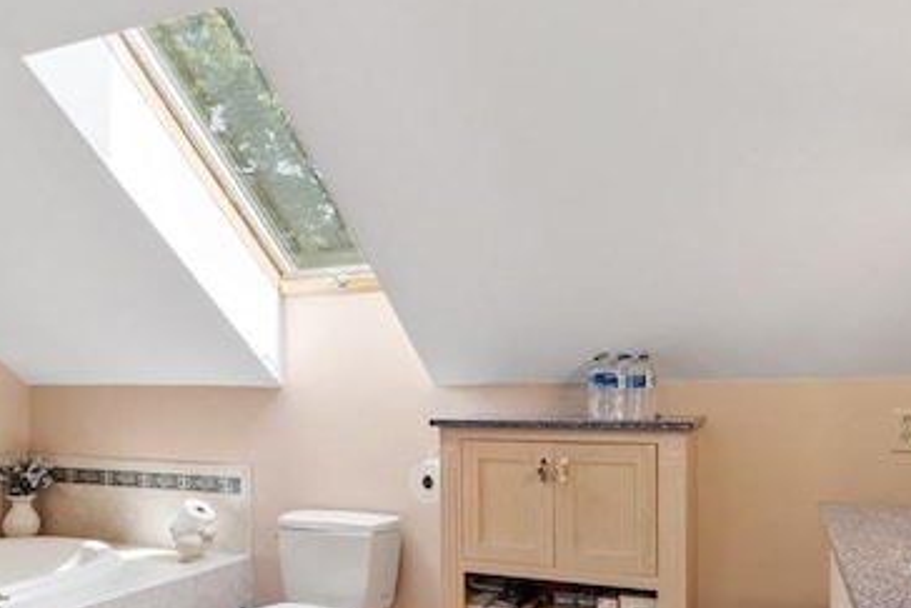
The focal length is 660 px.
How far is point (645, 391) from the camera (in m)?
2.13
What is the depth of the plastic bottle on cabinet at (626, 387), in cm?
212.1
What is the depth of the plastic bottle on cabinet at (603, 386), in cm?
213.5
